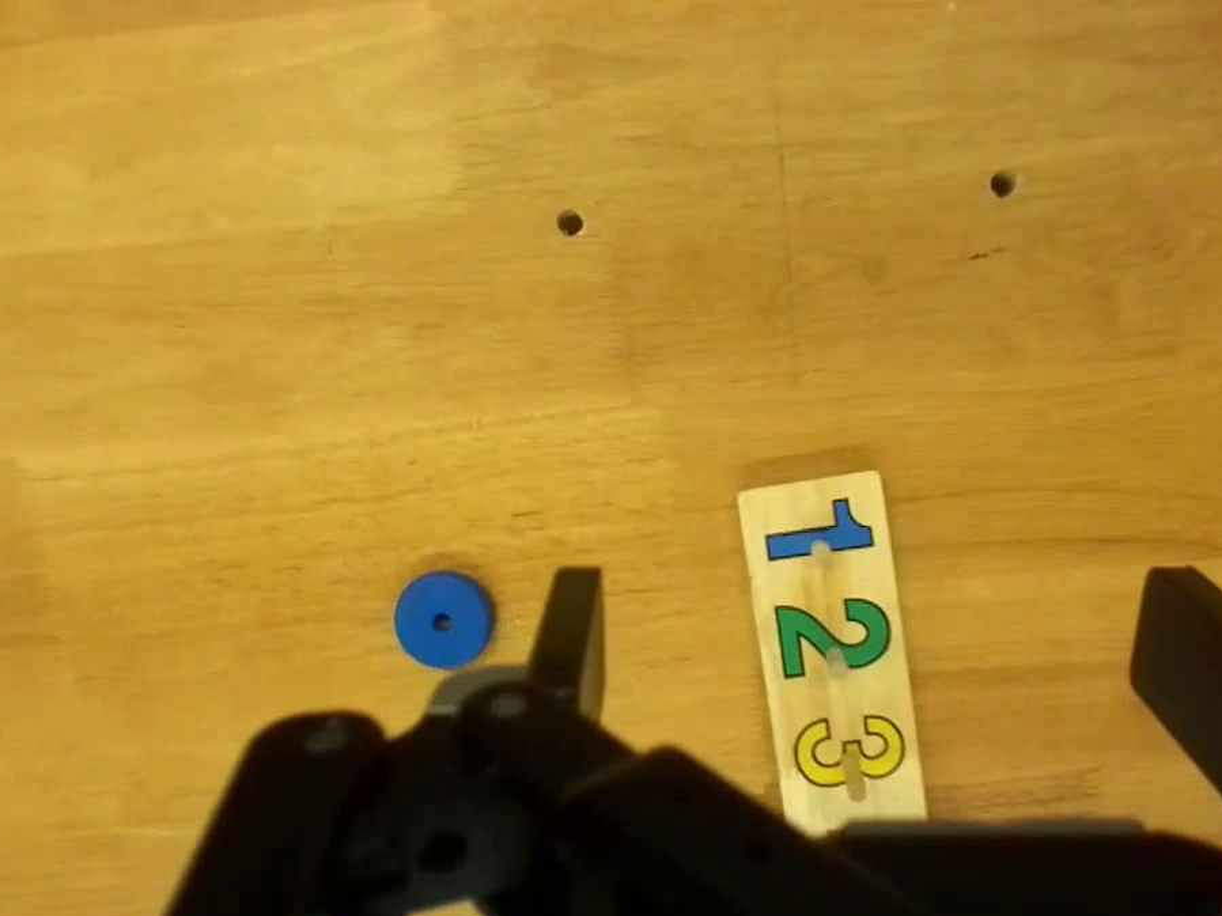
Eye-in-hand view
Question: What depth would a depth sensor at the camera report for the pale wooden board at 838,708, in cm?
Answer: 37.8 centimeters

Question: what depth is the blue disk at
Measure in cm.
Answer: 38.9 centimeters

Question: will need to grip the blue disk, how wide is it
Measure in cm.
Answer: 4.0 centimeters

